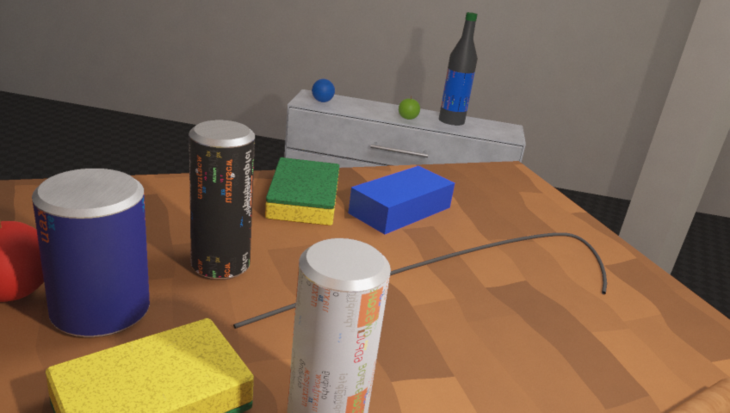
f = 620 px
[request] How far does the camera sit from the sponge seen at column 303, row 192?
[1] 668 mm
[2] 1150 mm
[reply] 1
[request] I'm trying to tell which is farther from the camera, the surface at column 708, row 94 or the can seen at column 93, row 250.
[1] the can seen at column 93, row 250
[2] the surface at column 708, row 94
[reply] 2
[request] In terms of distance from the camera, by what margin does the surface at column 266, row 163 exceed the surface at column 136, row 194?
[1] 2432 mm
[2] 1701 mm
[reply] 1
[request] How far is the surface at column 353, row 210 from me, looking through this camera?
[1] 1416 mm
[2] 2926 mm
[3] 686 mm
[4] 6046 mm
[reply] 3
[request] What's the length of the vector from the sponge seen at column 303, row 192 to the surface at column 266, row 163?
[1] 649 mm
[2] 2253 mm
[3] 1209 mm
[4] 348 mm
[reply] 2
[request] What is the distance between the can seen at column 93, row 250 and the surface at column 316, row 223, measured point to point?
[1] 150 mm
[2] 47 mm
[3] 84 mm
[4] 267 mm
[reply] 4
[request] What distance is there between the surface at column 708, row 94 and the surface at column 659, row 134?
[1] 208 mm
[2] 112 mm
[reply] 1
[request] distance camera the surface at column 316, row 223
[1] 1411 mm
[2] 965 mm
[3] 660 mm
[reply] 3
